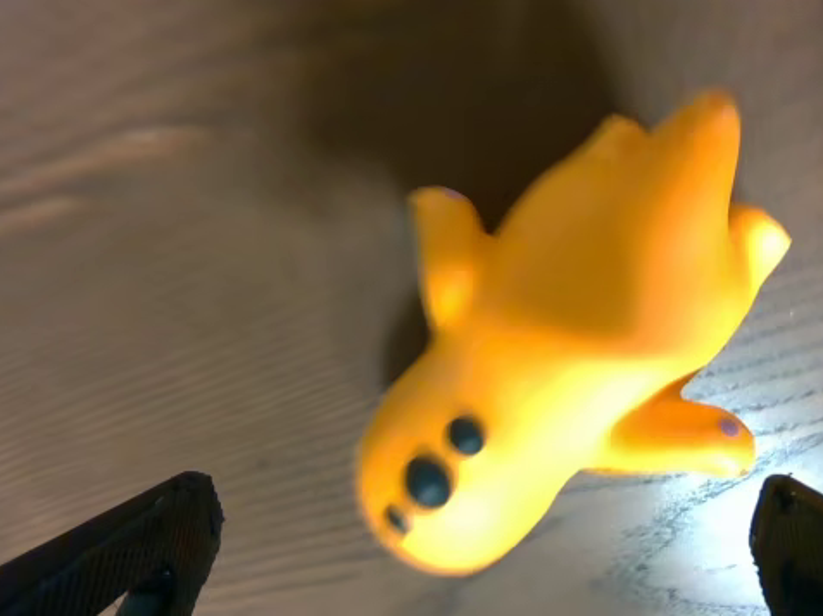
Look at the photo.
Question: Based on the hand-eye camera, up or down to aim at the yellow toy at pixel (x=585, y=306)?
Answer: up

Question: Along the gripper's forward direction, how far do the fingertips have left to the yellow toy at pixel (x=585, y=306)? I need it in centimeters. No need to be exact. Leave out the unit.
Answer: 4

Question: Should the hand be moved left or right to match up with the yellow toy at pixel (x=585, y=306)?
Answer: right

